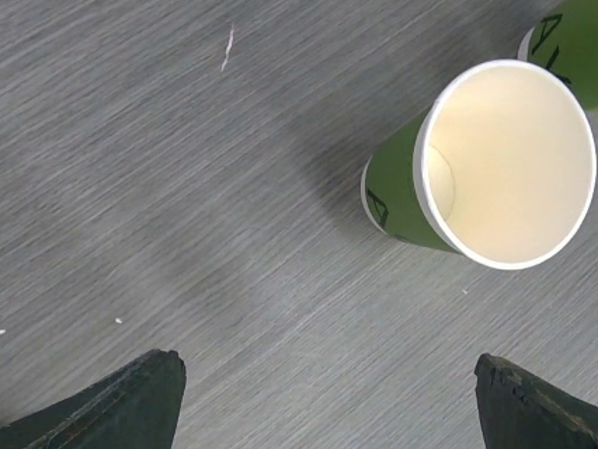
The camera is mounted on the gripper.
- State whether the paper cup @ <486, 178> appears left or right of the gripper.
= right
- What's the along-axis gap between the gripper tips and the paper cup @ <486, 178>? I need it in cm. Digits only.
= 16.2
